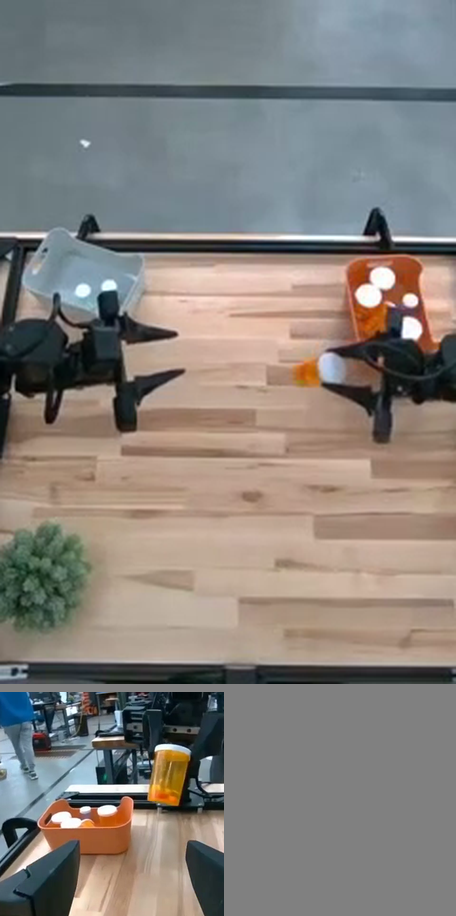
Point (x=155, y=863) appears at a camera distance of 45 cm.
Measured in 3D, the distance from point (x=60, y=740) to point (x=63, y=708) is 75 cm.
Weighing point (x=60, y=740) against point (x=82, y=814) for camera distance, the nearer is point (x=82, y=814).
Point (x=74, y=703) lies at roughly 532 cm from the camera.
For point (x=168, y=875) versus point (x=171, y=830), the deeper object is point (x=171, y=830).
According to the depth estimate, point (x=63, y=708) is 523 cm from the camera.
